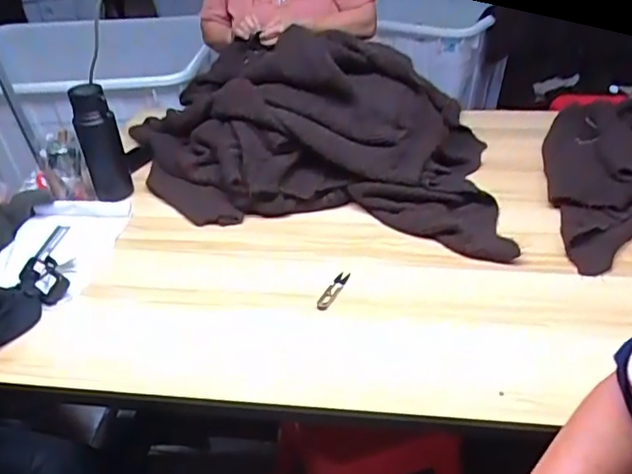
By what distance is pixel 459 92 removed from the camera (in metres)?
2.284

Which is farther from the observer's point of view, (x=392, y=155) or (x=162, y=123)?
(x=162, y=123)

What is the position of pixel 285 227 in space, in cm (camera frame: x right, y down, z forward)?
(-5.8, -1.9, 109.5)

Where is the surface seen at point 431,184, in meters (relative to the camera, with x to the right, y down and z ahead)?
(0.231, -0.106, 1.129)

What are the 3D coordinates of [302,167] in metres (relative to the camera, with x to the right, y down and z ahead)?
(-0.026, -0.140, 1.132)

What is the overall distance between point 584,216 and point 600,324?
10.89 inches

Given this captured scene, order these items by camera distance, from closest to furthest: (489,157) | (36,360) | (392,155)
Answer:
(36,360) → (392,155) → (489,157)

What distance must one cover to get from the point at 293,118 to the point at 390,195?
24.6cm

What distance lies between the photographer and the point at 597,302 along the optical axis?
89.9cm

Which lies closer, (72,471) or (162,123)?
(72,471)

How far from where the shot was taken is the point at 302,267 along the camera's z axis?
0.979 m

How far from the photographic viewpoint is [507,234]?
104.9cm

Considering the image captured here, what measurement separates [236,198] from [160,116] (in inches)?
18.48

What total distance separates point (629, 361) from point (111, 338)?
0.740m

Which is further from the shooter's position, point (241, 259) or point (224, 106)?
point (224, 106)

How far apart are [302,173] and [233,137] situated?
158 millimetres

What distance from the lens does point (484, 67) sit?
237.9 cm

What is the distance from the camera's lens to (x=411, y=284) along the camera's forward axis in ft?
3.130

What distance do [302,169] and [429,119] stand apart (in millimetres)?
322

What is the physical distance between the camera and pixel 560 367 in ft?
2.747

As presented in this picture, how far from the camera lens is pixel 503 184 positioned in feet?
3.922

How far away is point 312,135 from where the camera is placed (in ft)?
3.716

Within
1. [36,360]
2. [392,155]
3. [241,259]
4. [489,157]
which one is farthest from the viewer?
[489,157]
